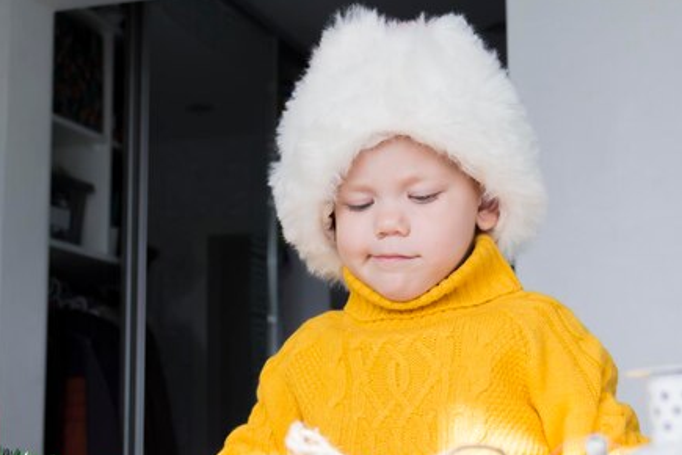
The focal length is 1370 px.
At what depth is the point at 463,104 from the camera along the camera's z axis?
1.30 m

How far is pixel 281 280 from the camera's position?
4.94 metres

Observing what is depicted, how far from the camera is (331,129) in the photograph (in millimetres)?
1300

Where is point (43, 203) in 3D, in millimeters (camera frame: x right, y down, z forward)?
(-791, -65, 3641)

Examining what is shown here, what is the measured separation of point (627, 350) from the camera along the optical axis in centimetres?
287

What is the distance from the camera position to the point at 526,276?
117 inches

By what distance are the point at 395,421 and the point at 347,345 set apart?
0.11 metres

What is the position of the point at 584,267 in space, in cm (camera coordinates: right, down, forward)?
(52, 9, 292)

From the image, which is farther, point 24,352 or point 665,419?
point 24,352

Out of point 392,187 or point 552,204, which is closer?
point 392,187

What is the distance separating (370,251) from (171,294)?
327cm

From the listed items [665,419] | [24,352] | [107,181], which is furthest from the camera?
[107,181]

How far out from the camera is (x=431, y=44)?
1334 mm

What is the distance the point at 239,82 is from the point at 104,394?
1273 millimetres

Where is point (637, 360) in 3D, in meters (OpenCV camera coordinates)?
(0.63, 0.28, 2.87)

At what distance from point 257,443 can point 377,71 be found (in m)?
0.37

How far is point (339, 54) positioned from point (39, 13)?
2.45 m

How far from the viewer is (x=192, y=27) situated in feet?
14.5

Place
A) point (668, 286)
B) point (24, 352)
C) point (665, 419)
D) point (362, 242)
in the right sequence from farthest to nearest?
point (24, 352) → point (668, 286) → point (362, 242) → point (665, 419)

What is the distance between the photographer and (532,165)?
136 centimetres

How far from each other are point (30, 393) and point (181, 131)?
1.38 meters

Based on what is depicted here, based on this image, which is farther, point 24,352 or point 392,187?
point 24,352

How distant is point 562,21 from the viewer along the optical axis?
3.05 metres
